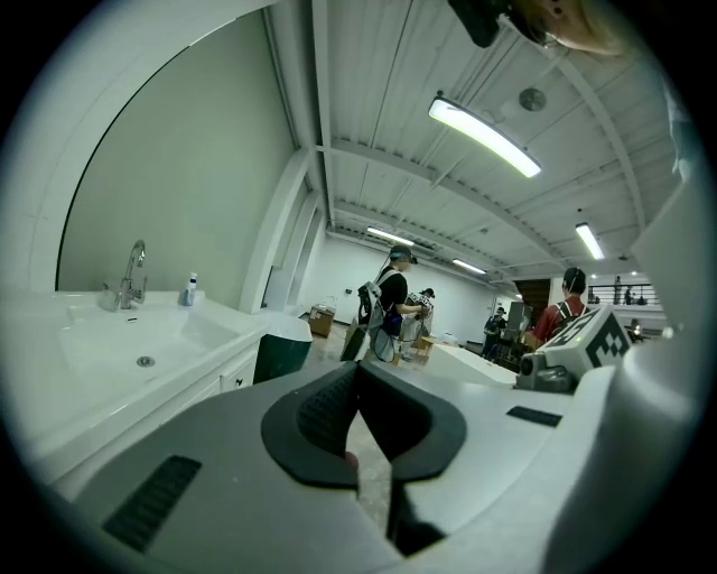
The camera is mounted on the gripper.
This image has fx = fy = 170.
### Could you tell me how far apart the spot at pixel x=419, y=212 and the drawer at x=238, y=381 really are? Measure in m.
3.49 m

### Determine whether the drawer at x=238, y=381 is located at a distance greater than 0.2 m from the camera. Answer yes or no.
yes

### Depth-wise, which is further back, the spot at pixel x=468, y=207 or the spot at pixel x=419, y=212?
the spot at pixel x=419, y=212

